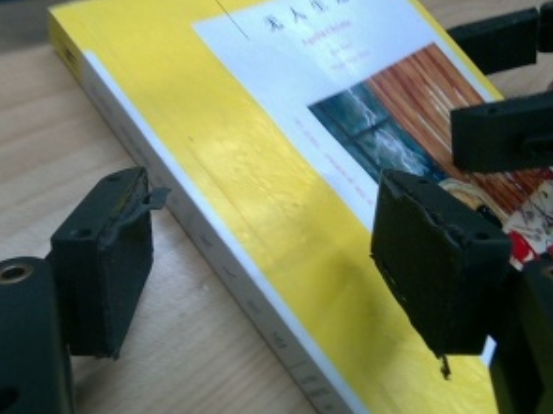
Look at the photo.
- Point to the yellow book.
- column 254, row 167
